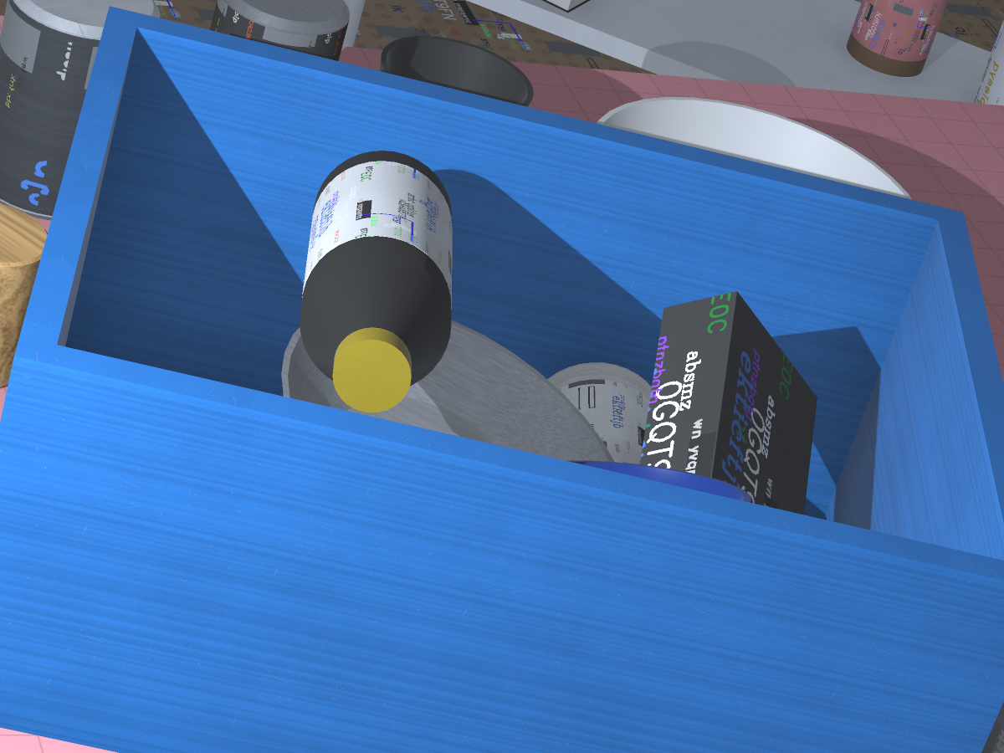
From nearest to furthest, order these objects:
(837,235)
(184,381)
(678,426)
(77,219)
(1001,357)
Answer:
(184,381) → (77,219) → (678,426) → (837,235) → (1001,357)

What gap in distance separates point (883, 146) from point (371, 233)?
2.279ft

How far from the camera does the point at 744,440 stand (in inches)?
53.96

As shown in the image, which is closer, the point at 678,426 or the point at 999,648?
the point at 999,648

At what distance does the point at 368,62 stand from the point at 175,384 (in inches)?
26.65

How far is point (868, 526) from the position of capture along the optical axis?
145.7 cm

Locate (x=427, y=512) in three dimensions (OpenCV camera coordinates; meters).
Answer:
(-0.028, 0.051, 1.202)

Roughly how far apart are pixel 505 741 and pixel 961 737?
179 mm

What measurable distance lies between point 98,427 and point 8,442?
3.4cm

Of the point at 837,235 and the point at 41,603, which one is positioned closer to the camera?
the point at 41,603

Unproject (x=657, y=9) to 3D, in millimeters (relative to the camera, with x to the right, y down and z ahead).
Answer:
(130, -308, 2691)

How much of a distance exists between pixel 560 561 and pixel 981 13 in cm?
328.1

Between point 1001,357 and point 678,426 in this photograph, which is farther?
point 1001,357

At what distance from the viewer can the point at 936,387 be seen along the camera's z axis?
1.40m

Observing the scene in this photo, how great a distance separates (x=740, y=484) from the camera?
135.8cm

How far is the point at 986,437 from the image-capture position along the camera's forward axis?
130.4 centimetres

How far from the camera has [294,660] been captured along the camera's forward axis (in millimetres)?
1239

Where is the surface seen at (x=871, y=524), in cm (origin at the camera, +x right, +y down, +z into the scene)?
(16.8, 6.7, 145.3)

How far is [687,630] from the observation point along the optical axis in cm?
122.9

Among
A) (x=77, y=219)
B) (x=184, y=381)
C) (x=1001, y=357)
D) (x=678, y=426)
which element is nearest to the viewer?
(x=184, y=381)

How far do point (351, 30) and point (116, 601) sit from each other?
1.80 metres

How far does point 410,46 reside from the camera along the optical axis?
169.4cm

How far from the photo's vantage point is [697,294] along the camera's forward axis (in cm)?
148.2
